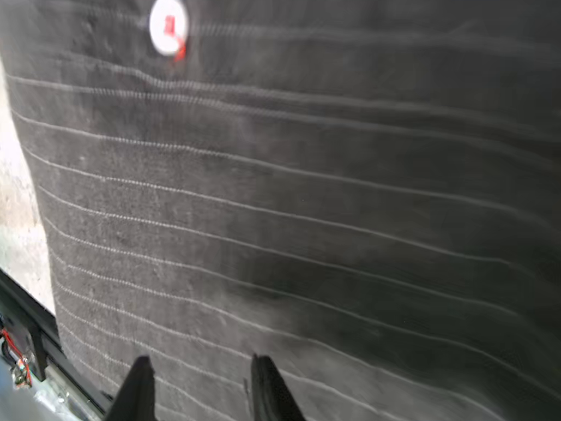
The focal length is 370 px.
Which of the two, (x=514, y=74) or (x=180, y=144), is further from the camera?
(x=180, y=144)

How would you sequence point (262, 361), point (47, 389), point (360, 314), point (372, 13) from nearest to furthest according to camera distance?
1. point (372, 13)
2. point (262, 361)
3. point (360, 314)
4. point (47, 389)

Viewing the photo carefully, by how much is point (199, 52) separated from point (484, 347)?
95 mm

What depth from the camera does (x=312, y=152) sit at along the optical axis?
0.089 m

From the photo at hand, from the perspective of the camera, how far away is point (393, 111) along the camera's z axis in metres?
0.079

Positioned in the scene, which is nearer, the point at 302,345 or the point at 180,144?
the point at 180,144

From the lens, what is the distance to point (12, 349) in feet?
1.163

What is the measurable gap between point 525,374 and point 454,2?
0.267 feet

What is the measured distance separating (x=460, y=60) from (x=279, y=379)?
0.069 meters

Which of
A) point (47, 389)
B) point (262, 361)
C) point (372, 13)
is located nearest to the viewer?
point (372, 13)

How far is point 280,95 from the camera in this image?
8.2cm

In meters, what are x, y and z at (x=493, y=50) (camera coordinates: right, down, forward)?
(0.035, -0.026, 0.069)

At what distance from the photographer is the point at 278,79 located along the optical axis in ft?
0.262

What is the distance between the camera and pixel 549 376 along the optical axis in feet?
0.333

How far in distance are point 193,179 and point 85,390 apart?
0.301m

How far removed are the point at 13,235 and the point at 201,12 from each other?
0.307 metres

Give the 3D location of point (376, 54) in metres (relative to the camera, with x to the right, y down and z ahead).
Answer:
(0.018, -0.028, 0.073)

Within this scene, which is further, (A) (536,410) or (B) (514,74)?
(A) (536,410)

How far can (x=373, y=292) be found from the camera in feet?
0.360

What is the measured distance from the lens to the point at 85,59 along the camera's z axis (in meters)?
0.090

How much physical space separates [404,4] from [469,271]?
5.8 centimetres

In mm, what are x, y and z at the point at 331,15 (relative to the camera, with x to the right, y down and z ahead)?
(9, -35, 71)

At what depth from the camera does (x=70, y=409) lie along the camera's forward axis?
34.5cm
